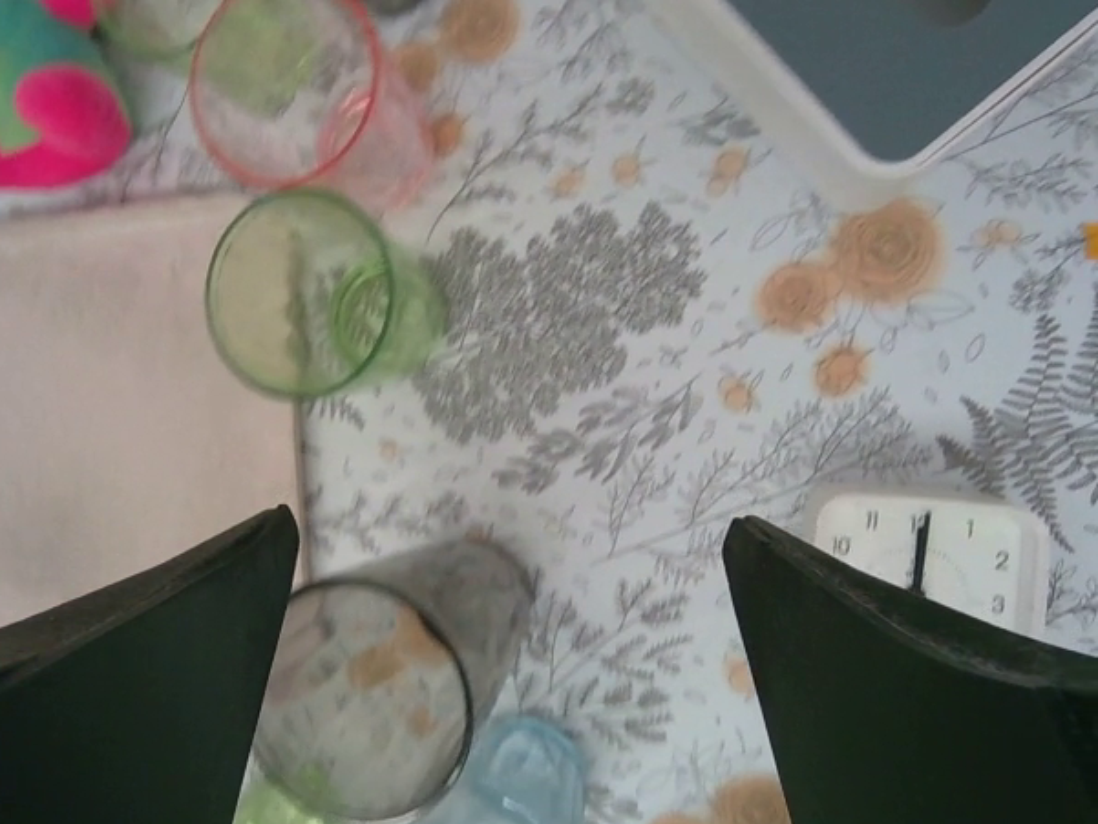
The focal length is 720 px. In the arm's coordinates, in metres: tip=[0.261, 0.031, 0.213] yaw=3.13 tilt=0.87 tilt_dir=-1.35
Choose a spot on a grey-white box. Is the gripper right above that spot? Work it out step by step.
Grey-white box: at (879, 75)
Where the gripper would land: (626, 465)
Offset right in the picture: about 0.098 m
Offset up in the picture: about 0.150 m
Picture right, in the arm's axes = (cos(yaw), sin(yaw)) = (cos(3.13), sin(3.13)) = (-1.000, 0.012)
Picture up, in the arm's axes = (-sin(yaw), cos(yaw)) = (-0.012, -1.000)
Move = offset right * picture right + offset up * picture up = 0.098 * (-1.000, 0.012) + 0.150 * (-0.012, -1.000) = (-0.100, -0.149) m
New position = tip + move = (0.261, 0.031) + (-0.100, -0.149) = (0.161, -0.118) m
Length of the move = sqrt((-0.100)^2 + (-0.149)^2) = 0.179 m
Lined up (within 0.02 m)? 0.179 >= 0.02, so no
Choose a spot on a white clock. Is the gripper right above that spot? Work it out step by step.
White clock: at (934, 550)
Where the gripper would land: (626, 465)
Offset right in the picture: about 0.126 m
Offset up in the picture: about -0.031 m
Picture right, in the arm's axes = (cos(yaw), sin(yaw)) = (cos(3.13), sin(3.13)) = (-1.000, 0.012)
Picture up, in the arm's axes = (-sin(yaw), cos(yaw)) = (-0.012, -1.000)
Move = offset right * picture right + offset up * picture up = 0.126 * (-1.000, 0.012) + (-0.031) * (-0.012, -1.000) = (-0.126, 0.033) m
New position = tip + move = (0.261, 0.031) + (-0.126, 0.033) = (0.135, 0.064) m
Length of the move = sqrt((-0.126)^2 + 0.033^2) = 0.130 m
Lined up (within 0.02 m)? 0.130 >= 0.02, so no
